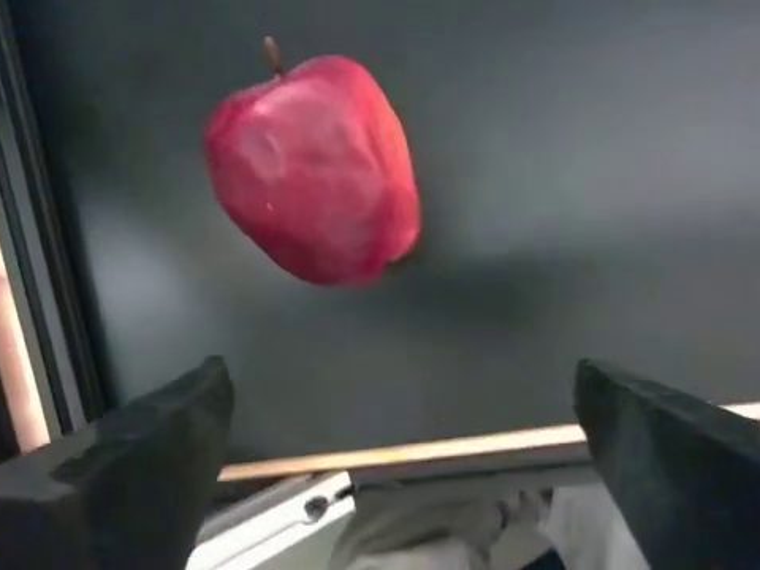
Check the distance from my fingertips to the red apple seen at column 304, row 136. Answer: It measures 9cm.
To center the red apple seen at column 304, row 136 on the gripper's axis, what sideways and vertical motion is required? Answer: It's 3cm left and 5cm up.
